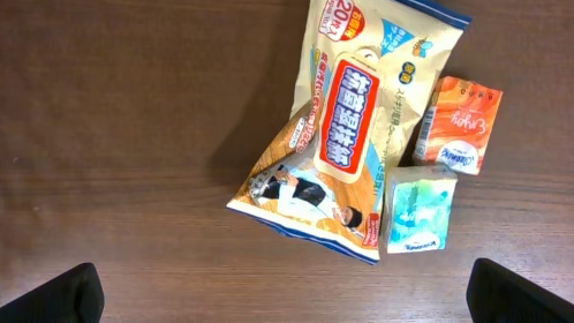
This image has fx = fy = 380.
### Not the pixel distance, the real one: how far is point [403, 254] from point [30, 315] in mm?
328 millimetres.

### Estimate how far from the lens point [481, 240] is. In mm, please.
357 millimetres.

### Taking depth into account, what's the distance between point [442, 159] and point [53, 95] in mm?
331 millimetres.

